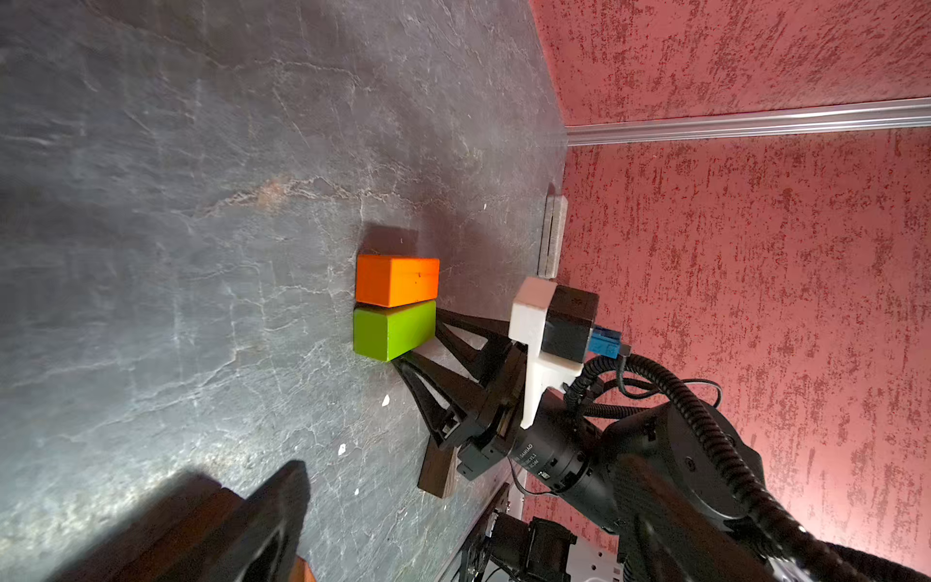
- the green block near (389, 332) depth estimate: 21 cm
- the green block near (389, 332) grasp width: 3 cm
